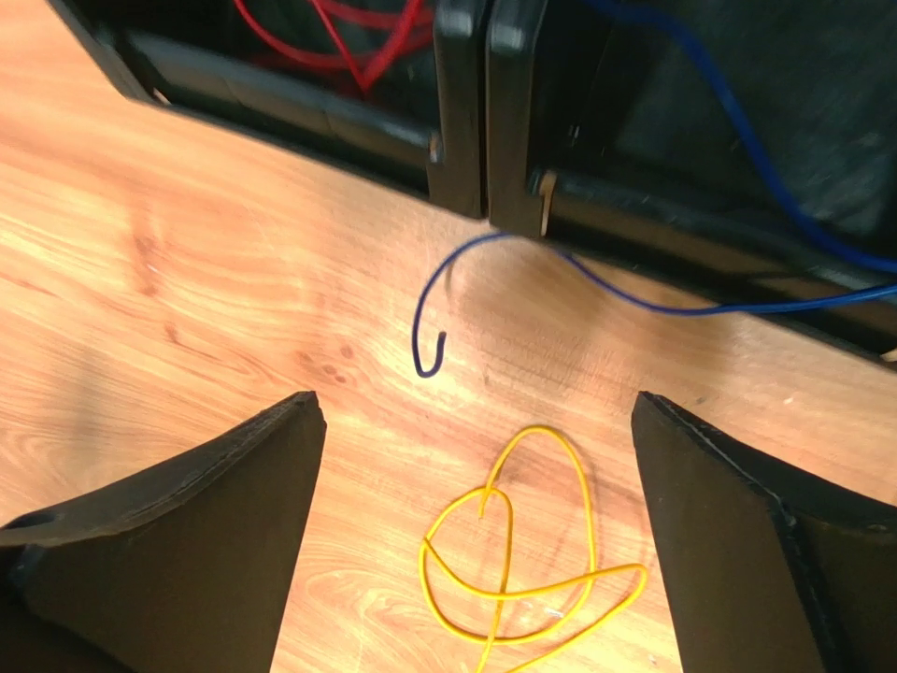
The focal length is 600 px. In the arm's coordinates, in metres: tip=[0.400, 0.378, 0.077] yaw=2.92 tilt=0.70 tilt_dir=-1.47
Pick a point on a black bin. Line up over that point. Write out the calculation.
Black bin: at (180, 52)
Where the gripper would land: (522, 347)
Gap right in the image ≈ -0.081 m
Gap up in the image ≈ 0.088 m
Image right, in the arm's axes = (cos(yaw), sin(yaw)) = (cos(2.92), sin(2.92)) = (-0.976, 0.220)
Image up, in the arm's axes = (-sin(yaw), cos(yaw)) = (-0.220, -0.976)
Move = gap right × image right + gap up × image up = -0.081 × (-0.976, 0.220) + 0.088 × (-0.220, -0.976) = (0.060, -0.104) m
Goal = tip + move = (0.400, 0.378) + (0.060, -0.104) = (0.460, 0.274) m
Distance to move = √(0.060² + (-0.104)²) = 0.120 m
Lined up to begin with (within 0.02 m)? 0.120 ≥ 0.02, so no
